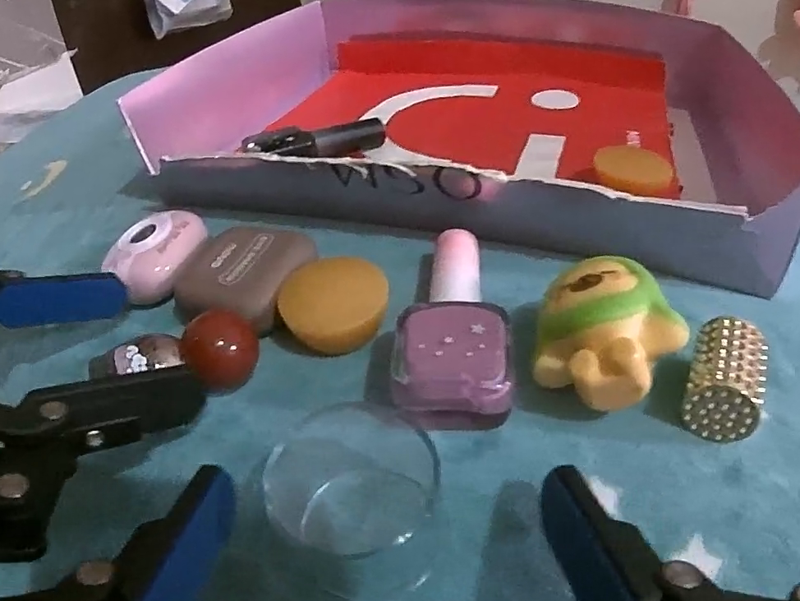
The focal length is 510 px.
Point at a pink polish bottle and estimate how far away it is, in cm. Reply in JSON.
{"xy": [453, 376], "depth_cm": 13.6}
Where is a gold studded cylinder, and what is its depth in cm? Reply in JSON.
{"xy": [727, 376], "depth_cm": 11.5}
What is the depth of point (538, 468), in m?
0.13
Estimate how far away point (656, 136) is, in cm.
24.8
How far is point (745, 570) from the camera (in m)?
0.10
